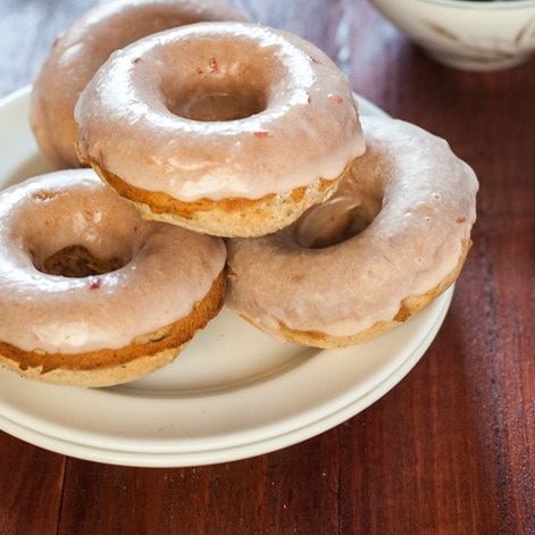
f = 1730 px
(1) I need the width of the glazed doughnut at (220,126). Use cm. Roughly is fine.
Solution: 7 cm
